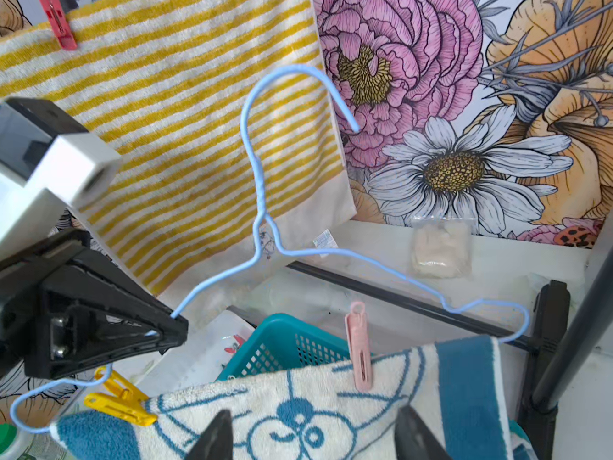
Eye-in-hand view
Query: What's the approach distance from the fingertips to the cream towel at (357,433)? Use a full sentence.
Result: Along the gripper's pointing direction, the cream towel at (357,433) lies ahead of the fingertips by 0.098 m.
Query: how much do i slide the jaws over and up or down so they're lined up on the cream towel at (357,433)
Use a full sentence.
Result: Centering the claw on the cream towel at (357,433) means moving it 0.034 m to the right and 0.151 m down.
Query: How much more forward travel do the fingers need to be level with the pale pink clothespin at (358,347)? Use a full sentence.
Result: Moving straight along its axis, the tool tip reaches the level of the pale pink clothespin at (358,347) after 0.119 m.
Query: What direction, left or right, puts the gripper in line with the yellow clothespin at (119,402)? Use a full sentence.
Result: Relative to the end effector, the yellow clothespin at (119,402) falls on the left.
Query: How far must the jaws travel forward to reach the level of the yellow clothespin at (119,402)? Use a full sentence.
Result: In the gripper's forward direction, the gap from the tips to the yellow clothespin at (119,402) measures 0.092 m.
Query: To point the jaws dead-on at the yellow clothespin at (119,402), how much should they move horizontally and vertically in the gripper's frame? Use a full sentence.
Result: The in-plane displacement from the gripper axis to the yellow clothespin at (119,402) amounts to 0.145 m to the left and 0.112 m down.
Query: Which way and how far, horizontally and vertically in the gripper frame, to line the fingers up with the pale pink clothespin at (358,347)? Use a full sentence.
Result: The alignment correction needed for the pale pink clothespin at (358,347) in the end effector's frame is 0.034 m to the right and 0.086 m down.
